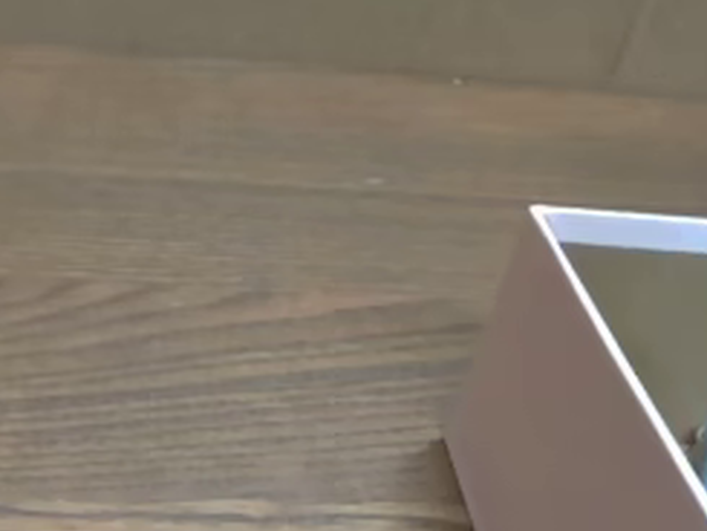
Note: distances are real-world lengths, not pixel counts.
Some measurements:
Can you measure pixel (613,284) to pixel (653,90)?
Approximately 42.0 centimeters.
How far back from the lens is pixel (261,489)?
Maybe 31.9 centimeters.
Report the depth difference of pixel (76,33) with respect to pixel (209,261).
Roughly 15.9 centimeters farther from the camera.
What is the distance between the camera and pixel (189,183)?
That's 47.5 centimeters.
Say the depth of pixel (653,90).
70.0 centimeters or so.
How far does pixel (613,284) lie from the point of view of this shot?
The camera is 32.2 centimeters from pixel (613,284).
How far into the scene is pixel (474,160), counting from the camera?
The depth is 56.1 centimeters.
